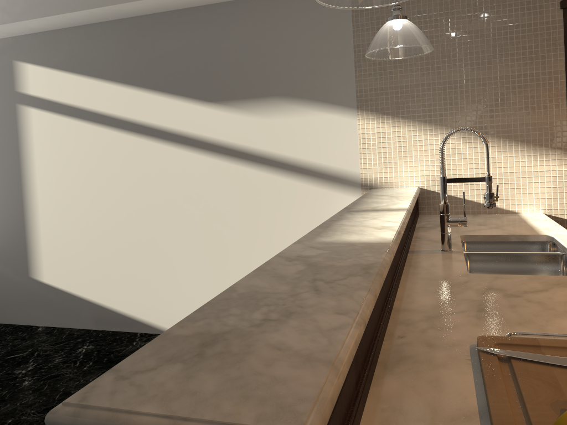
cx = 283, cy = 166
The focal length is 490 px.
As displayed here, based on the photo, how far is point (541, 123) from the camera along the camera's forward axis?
2.96 m

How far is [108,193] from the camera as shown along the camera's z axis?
393 cm

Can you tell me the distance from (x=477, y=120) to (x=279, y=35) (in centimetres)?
144

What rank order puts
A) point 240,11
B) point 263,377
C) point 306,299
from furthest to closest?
point 240,11
point 306,299
point 263,377

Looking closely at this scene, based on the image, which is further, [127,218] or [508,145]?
[127,218]

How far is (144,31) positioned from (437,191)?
247 cm

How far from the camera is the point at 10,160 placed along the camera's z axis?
4223 millimetres

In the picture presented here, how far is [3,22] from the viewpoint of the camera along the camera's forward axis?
12.4 feet

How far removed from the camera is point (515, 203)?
3.02 m

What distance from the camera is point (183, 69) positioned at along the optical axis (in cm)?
368

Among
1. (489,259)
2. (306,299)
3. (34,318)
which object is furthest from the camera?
(34,318)

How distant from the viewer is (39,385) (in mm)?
3066

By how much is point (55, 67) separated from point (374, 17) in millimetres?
2619

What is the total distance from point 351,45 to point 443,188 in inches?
59.9

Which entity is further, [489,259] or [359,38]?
[359,38]

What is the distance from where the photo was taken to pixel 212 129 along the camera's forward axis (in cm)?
363

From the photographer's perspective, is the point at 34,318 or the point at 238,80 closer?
the point at 238,80

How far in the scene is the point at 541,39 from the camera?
2.94 m

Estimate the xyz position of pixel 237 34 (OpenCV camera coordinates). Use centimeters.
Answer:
(-33, -95, 353)

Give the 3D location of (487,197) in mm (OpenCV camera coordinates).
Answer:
(848, 129, 2031)

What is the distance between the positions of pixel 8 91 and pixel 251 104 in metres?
2.24

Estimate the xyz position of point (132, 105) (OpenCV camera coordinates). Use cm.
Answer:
(-118, -48, 383)

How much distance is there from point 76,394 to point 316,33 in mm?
3038
